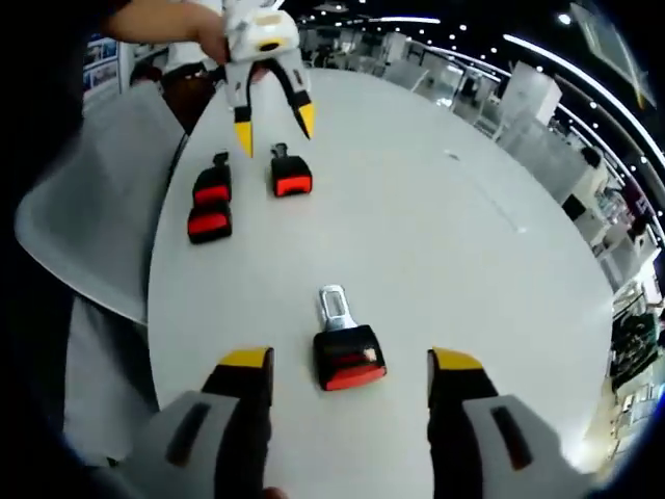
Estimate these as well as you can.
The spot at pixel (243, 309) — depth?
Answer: 0.180 m
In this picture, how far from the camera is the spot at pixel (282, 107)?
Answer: 0.503 m
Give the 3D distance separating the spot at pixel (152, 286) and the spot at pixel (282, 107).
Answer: 0.561 m
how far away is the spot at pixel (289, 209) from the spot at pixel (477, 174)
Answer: 0.463 m
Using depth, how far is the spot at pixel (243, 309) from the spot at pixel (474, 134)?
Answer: 1.061 m
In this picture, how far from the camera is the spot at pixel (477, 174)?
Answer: 0.440 m
